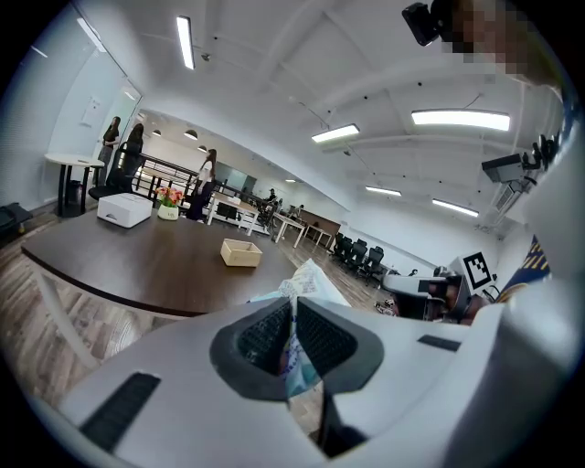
> Okay, how far behind the small open wooden container @ column 242, row 253 does point column 231, row 151 sit?
About 13.4 feet
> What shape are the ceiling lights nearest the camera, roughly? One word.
Rectangular
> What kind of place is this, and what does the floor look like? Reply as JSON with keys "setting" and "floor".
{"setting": "open indoor office or workspace", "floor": "wood-look planks"}
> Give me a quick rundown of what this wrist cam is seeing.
The gripper is holding a crumpled, pale plastic-looking packet next to a dark brown table. On the table are a white box, a pot of flowers and a small open wooden box. Behind it is a large office-like room with people, desks, black chairs and bright ceiling lights.
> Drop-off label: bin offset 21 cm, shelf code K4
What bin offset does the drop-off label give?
The label gives a bin offset of 21 cm.
